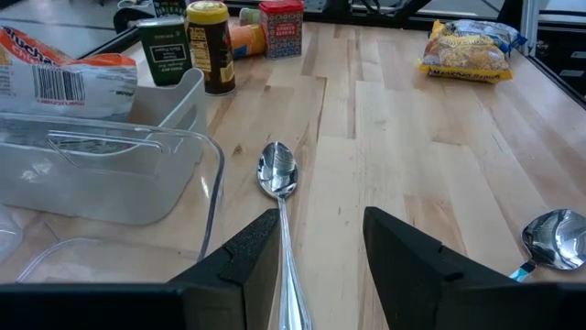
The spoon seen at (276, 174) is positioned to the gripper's left.
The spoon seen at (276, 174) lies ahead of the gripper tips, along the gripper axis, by 157 mm.
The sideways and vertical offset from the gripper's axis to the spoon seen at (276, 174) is 28 mm to the left and 43 mm down.
